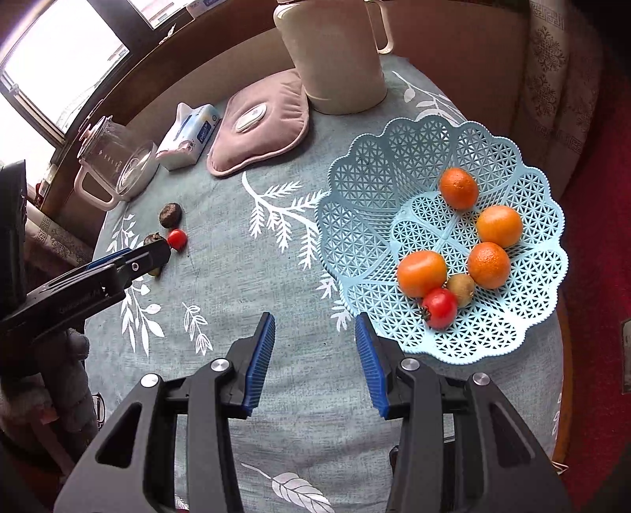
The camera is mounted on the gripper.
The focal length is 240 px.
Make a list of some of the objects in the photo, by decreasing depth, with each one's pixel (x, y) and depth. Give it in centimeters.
- tissue pack: [183, 145], 34.7 cm
- pink hot water bottle: [267, 118], 28.9 cm
- light blue plastic basket: [383, 204], 22.4 cm
- orange fruit: [458, 188], 18.0 cm
- orange fruit: [419, 273], 16.8 cm
- brown kiwi: [462, 285], 16.0 cm
- orange fruit: [502, 225], 15.5 cm
- red tomato: [439, 306], 15.1 cm
- orange fruit: [488, 264], 15.1 cm

